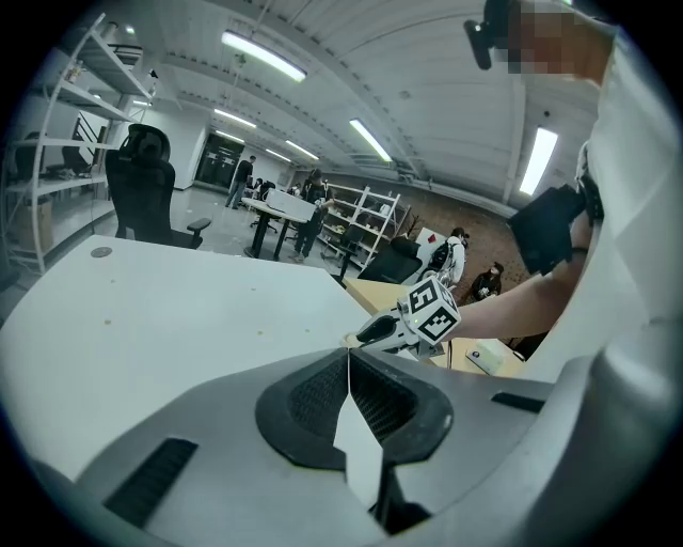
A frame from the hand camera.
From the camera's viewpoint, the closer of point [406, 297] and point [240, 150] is point [406, 297].
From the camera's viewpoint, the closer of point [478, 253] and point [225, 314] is point [225, 314].
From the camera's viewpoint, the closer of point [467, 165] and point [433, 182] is point [467, 165].
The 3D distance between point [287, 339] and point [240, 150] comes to 7.65 meters.
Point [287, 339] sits 0.27 meters from the camera.
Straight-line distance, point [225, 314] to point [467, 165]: 3.65 meters.
